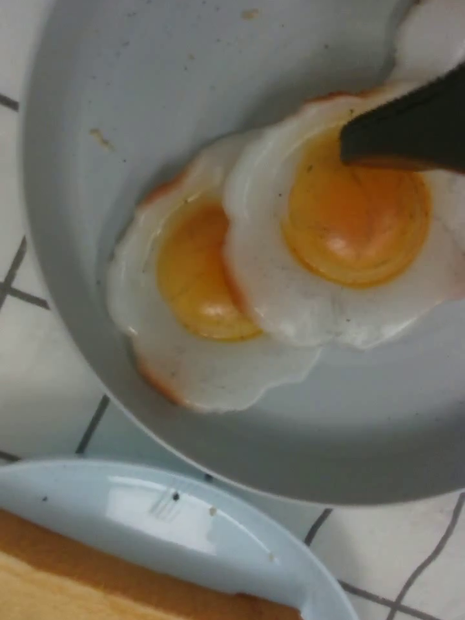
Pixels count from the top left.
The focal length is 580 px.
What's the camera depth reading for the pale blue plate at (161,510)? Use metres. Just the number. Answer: 0.190
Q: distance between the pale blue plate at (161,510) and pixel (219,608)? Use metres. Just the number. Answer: 0.036
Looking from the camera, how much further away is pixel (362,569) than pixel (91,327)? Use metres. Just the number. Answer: 0.036
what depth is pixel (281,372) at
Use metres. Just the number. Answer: 0.177
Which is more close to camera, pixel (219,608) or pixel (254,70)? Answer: pixel (254,70)
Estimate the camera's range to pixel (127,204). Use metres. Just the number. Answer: 0.168
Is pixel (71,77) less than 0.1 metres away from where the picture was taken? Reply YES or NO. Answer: NO
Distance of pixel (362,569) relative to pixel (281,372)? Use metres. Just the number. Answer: 0.079
